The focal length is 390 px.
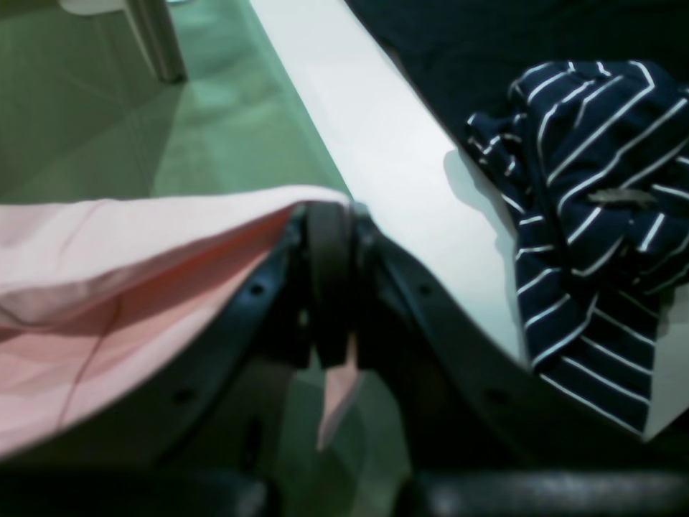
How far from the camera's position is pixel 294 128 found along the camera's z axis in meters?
0.350

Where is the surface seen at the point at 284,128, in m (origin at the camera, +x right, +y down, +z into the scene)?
(-0.053, -0.115, 0.351)

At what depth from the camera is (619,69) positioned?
348 millimetres

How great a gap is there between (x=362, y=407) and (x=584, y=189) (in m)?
0.234

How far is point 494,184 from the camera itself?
1.210 ft

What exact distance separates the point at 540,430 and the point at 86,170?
1.216 ft

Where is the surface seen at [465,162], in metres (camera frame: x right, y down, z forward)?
(0.116, -0.092, 0.379)

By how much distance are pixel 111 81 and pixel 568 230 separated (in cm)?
41.2

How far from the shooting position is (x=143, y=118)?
1.136 feet

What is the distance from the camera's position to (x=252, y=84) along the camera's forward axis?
0.367 metres

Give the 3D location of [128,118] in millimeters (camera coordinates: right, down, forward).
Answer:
(-190, -122, 344)

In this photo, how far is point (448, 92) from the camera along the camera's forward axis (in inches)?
15.84

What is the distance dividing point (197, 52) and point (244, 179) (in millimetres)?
146

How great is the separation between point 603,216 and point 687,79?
33.3cm

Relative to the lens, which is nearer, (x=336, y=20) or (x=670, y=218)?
(x=670, y=218)

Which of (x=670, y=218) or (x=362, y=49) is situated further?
(x=362, y=49)

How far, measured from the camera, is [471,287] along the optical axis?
334 mm

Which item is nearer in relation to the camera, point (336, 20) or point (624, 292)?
point (624, 292)

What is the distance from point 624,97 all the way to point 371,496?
359 mm

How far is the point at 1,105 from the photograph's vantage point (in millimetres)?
329

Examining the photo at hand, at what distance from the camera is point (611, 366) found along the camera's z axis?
0.320 m
